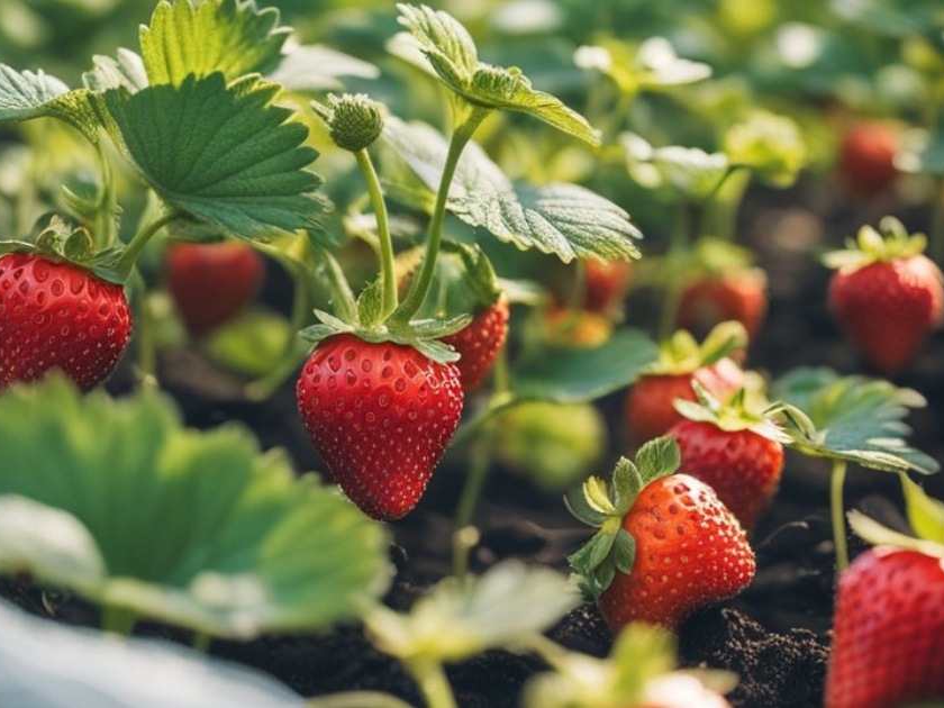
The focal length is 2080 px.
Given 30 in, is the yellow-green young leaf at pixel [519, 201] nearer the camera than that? Yes
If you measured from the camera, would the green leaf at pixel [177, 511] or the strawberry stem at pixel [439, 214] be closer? green leaf
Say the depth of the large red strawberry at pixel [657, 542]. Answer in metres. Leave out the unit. 0.375
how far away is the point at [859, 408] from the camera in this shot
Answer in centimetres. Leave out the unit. 41.8
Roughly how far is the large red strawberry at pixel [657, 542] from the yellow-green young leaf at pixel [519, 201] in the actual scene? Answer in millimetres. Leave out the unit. 77
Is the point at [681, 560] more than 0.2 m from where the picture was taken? Yes
